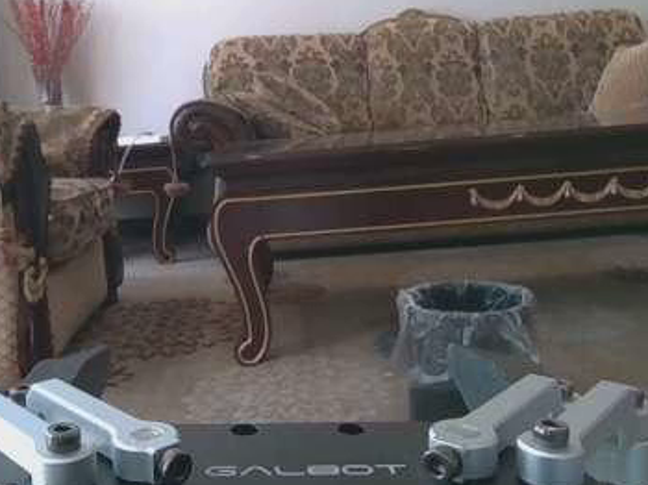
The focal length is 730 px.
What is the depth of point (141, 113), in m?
3.784
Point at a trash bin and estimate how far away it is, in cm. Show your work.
Location: (486, 317)
Endpoints: (391, 354), (533, 342)
Size in the image = √((533 - 391)² + (354 - 342)²) = 143 px
Physical size ≈ 22.9 cm
Depth = focal length × physical size / size in the image = 730 × 22.9 / 143 = 116.9 cm
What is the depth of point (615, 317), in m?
1.879
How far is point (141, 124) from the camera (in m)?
3.725
